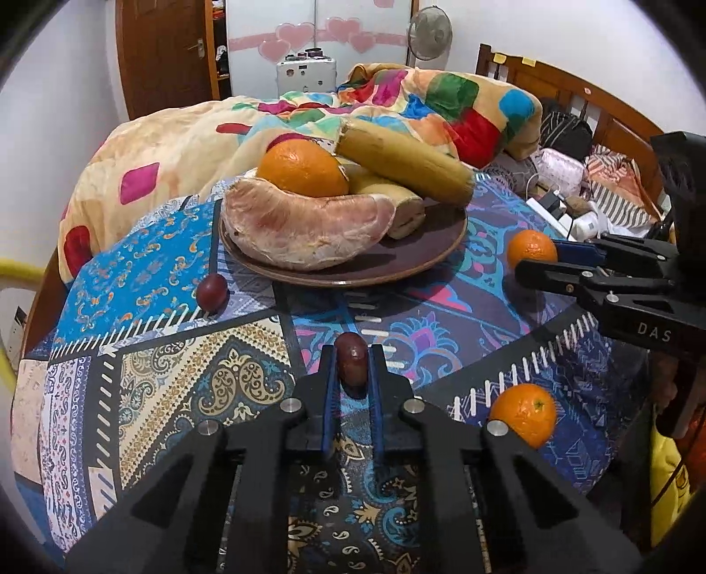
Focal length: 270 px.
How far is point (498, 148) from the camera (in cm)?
51.1
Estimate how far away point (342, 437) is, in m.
0.108
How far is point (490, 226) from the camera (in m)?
0.219
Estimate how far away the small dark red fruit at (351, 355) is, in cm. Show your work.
Physical size ≈ 2.7 cm
Endpoints: (349, 331), (356, 388)
Apparent size = √((356 − 349)² + (388 − 331)²) = 57 px
Depth = focal length × physical size / apparent size = 270 × 2.7 / 57 = 12.8 cm
